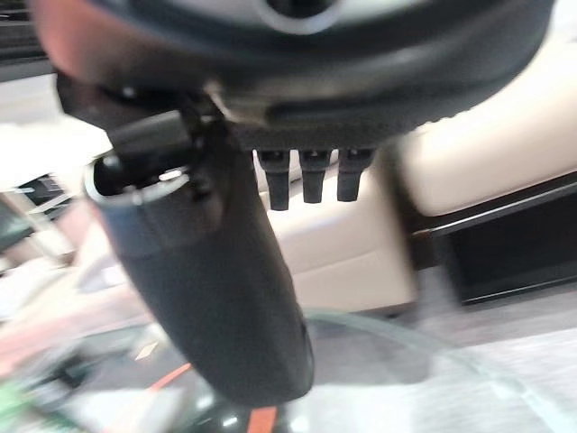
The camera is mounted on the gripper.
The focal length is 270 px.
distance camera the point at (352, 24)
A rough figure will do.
The distance from the camera to the point at (352, 24) comes out to 4cm.

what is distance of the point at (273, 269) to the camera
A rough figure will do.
The photo places the point at (273, 269) at a depth of 7cm.

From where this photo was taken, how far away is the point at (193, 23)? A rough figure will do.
The range from the camera to the point at (193, 23) is 4cm.

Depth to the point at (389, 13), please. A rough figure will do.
The camera is separated from the point at (389, 13) by 4cm.

